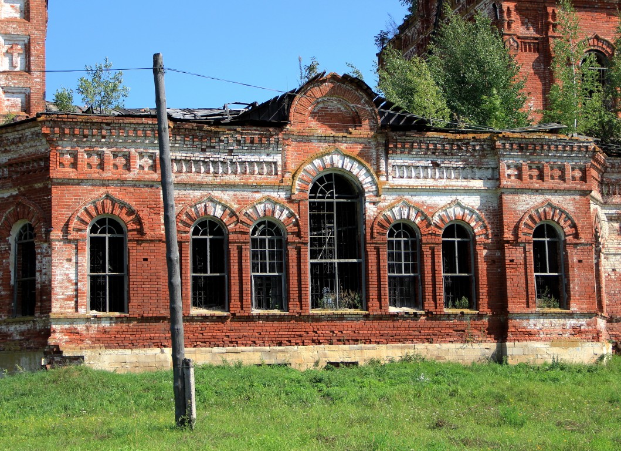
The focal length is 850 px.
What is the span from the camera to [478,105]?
101ft

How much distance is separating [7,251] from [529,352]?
13.3 metres

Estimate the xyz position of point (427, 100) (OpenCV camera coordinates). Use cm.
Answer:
(402, -432, 2920)

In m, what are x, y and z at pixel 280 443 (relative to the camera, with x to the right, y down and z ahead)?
(-0.48, 3.41, 13.25)

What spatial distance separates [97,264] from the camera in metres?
20.1

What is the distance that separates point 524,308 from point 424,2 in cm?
2043

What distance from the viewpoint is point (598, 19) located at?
34531 millimetres

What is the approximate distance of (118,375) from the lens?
18500 millimetres

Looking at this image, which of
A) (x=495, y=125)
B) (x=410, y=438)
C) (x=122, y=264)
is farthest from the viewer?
(x=495, y=125)

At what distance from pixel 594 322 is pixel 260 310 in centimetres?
892

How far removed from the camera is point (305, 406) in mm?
16266

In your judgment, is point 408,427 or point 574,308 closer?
point 408,427

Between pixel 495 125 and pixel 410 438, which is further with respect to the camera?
pixel 495 125

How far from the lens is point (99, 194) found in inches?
789

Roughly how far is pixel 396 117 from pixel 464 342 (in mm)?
6137

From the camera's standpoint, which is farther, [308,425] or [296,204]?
[296,204]

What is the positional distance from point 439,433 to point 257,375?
5244 millimetres

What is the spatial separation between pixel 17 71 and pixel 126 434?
1999 centimetres

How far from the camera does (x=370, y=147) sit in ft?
72.1

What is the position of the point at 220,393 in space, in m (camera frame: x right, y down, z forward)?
(-1.78, 3.33, 16.80)

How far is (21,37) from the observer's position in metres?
30.4

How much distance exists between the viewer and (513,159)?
22.5 m

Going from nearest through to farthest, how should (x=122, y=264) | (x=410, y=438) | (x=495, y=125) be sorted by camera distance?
(x=410, y=438) → (x=122, y=264) → (x=495, y=125)
